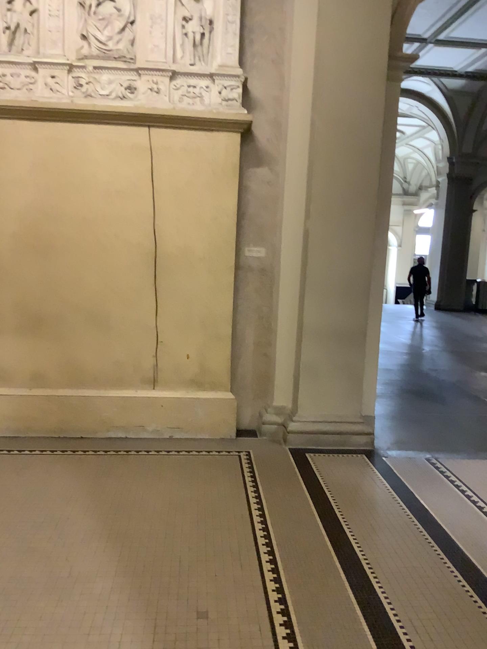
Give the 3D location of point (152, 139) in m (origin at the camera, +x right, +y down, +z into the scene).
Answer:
(-0.72, -1.41, 4.28)

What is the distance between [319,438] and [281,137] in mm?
2548

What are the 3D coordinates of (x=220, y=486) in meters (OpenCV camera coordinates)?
(-0.15, 1.15, 3.66)

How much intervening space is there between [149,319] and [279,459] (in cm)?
154

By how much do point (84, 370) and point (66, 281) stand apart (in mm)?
745

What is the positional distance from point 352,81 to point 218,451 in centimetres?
311

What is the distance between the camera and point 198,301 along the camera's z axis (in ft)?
14.7

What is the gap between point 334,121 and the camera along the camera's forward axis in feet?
14.0

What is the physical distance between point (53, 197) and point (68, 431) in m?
1.90

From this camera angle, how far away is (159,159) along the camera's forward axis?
4309mm

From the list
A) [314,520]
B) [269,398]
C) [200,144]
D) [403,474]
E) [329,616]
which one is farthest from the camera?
[269,398]

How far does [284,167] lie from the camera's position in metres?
4.52

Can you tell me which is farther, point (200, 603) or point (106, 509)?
point (106, 509)

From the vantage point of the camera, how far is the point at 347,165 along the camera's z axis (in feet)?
14.1

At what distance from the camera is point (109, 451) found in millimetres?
4223

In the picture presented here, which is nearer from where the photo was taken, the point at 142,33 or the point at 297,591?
the point at 297,591

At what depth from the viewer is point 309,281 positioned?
14.5 feet

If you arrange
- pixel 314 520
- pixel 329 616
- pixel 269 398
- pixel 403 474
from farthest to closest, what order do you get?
pixel 269 398 > pixel 403 474 > pixel 314 520 > pixel 329 616

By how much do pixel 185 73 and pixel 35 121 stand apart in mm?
1234

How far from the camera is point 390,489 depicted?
372cm

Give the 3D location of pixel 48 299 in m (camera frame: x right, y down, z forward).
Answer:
(-1.58, -0.15, 4.39)

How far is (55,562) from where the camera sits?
8.88 ft
